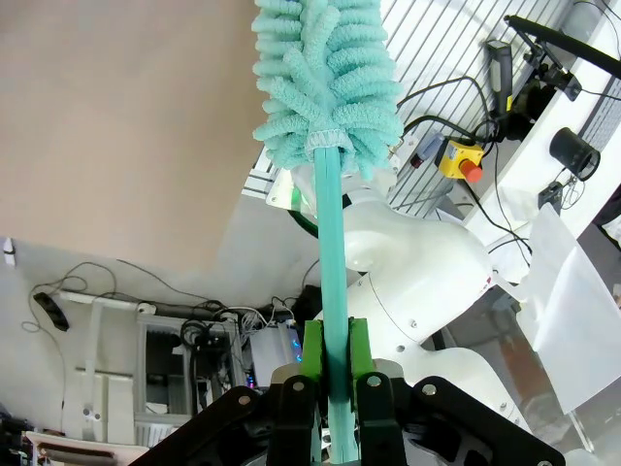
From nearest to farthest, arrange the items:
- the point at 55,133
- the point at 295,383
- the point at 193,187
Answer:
the point at 295,383 < the point at 55,133 < the point at 193,187

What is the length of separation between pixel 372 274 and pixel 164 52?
14.22 inches

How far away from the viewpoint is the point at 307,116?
0.129 meters

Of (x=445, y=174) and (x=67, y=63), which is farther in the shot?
(x=445, y=174)

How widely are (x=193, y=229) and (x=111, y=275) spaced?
1.406m

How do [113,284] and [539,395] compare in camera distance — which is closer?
[113,284]

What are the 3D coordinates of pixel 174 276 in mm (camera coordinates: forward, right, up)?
(1721, -723, -195)

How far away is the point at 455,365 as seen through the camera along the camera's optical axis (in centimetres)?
38.8

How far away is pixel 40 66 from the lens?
290 millimetres

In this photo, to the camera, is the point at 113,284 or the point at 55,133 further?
the point at 113,284

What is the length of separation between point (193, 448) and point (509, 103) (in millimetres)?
786

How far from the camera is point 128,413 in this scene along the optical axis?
2394mm

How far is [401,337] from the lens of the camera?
0.386 metres

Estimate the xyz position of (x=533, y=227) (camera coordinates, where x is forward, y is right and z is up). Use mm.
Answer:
(658, 473, 24)

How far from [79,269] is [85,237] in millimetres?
1377

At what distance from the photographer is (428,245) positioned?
38.5 cm

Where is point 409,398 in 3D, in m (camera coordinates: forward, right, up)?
(0.103, 0.031, -0.052)

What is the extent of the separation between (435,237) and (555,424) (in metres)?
2.817

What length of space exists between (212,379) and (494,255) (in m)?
1.673

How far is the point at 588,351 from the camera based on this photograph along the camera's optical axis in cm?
56.0

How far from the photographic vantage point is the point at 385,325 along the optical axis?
0.386 m

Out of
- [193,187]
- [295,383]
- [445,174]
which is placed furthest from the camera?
[445,174]

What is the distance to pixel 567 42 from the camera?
33.6 cm
